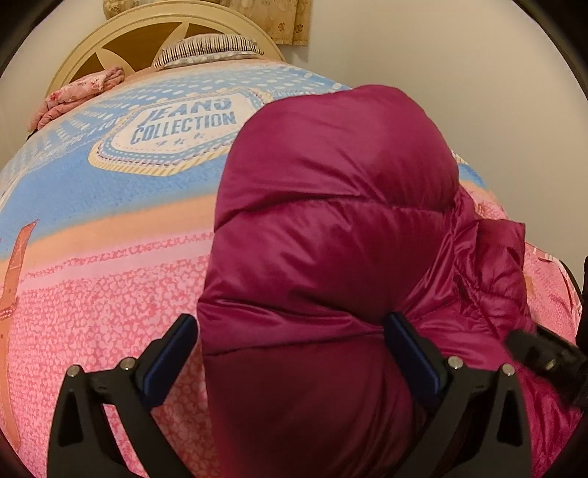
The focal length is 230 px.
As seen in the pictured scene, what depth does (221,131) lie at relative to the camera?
0.280 m

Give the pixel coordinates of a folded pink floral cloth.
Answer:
(79,97)

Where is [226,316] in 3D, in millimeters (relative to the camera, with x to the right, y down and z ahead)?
(-27, 30, 94)

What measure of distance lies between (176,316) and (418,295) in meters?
0.144

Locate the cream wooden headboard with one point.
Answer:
(121, 37)

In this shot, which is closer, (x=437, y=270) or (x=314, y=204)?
(x=314, y=204)

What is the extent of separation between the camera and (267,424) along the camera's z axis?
69 mm

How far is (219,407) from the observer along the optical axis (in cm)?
7.7

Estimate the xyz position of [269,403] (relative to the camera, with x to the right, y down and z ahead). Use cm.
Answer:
(-0.7, 6.1, 7.4)

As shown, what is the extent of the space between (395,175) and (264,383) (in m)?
0.103

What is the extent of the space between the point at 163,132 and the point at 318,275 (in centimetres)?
33.6

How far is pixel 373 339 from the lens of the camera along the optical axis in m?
0.100

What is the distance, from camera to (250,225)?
0.095 meters

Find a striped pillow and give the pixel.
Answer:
[210,49]

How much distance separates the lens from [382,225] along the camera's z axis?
0.088 metres

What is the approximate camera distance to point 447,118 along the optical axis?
85.3cm

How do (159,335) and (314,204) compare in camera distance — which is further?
(159,335)

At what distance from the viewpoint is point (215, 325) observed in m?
0.095

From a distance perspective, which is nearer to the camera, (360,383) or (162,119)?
(360,383)

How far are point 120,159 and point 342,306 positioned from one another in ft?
1.064
